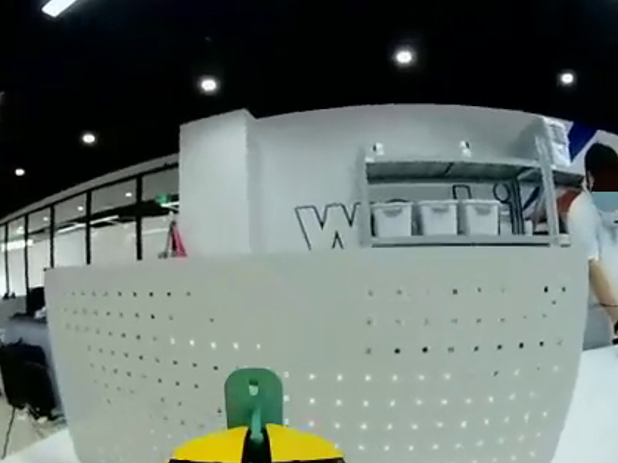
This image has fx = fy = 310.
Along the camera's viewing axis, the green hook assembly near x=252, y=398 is 0.11 m out.
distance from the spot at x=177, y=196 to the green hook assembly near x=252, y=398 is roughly 3.70 m
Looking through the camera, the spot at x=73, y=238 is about 3.81 m away.
